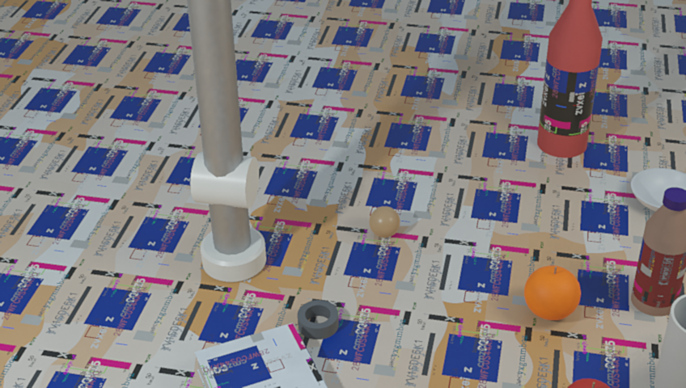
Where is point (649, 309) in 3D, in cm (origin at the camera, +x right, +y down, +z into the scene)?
(38.2, 14.5, 129.3)

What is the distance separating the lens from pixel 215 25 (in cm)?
116.2

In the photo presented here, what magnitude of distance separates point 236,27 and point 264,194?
1.715ft

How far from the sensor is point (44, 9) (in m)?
1.998

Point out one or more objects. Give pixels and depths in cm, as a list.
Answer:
- bottle [662, 256]: 123.9 cm

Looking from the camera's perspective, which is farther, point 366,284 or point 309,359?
point 366,284

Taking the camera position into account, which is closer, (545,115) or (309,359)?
(309,359)

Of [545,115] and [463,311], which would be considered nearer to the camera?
[463,311]

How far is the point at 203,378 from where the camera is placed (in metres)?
1.216

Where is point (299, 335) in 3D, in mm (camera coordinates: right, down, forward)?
(-52, 169, 1240)

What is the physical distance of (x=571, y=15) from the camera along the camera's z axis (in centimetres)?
145.1

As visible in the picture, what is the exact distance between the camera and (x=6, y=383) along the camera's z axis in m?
1.227

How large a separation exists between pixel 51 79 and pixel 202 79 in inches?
26.66

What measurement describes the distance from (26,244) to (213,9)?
0.492m

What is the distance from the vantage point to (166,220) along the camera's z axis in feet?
4.820

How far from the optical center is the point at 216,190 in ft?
4.204

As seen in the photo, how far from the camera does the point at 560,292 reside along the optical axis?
1254 mm

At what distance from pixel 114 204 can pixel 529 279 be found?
0.610 metres
